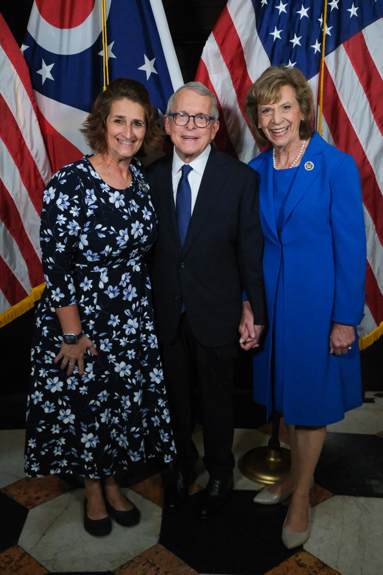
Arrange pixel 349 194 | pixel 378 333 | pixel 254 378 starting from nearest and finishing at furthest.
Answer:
1. pixel 349 194
2. pixel 254 378
3. pixel 378 333

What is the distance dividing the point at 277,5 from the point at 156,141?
0.98 metres

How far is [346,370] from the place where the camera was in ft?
6.55

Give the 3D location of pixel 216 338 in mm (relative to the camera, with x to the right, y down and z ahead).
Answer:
(97, 200, 2035)

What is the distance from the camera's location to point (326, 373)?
1.95 m

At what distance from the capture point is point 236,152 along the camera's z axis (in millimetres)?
2582

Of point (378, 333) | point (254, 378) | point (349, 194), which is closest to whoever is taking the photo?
point (349, 194)

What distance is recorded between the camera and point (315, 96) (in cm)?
246

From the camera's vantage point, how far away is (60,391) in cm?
195

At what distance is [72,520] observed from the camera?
2182 millimetres

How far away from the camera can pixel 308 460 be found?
80.0 inches

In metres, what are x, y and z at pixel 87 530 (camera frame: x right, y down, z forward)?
(-0.42, 0.98, 2.10)

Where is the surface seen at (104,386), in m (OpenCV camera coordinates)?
(-0.33, 0.38, 1.99)

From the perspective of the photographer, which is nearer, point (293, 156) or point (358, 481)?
point (293, 156)

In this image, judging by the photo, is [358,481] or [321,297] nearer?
[321,297]

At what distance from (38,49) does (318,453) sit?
218cm

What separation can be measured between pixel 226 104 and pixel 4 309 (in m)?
1.48

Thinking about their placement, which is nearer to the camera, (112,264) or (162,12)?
(112,264)

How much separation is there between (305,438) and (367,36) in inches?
70.8

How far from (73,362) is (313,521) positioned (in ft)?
3.93

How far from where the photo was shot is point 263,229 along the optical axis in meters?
1.98

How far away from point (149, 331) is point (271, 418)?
1.16m

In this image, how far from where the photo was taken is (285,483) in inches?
90.4
